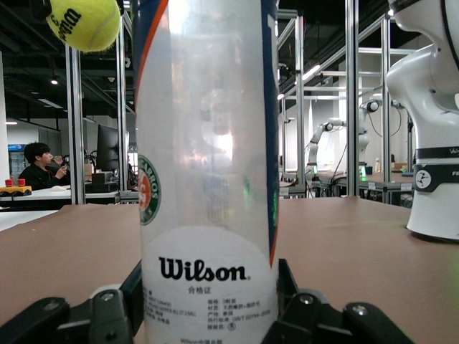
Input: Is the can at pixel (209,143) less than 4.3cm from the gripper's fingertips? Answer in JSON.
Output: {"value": false}
